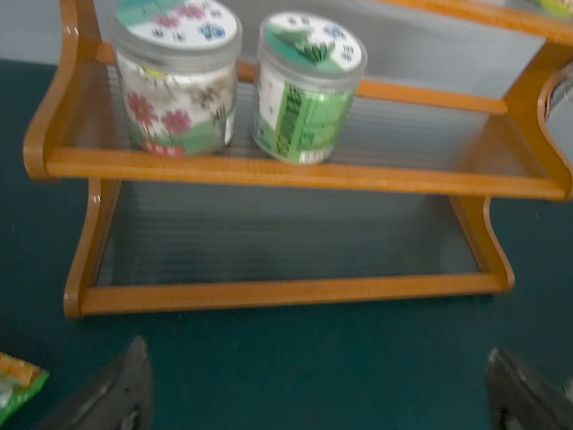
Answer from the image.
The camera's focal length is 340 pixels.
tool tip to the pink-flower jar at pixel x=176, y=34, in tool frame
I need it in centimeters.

Left 8.9 cm; up 6.5 cm; forward 16.2 cm.

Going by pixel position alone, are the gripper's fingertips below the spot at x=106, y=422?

No.

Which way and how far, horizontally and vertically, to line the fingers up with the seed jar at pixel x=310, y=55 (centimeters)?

Left 0.6 cm; up 5.0 cm.

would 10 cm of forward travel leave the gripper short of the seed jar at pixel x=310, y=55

Yes.

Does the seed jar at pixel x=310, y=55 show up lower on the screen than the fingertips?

No.

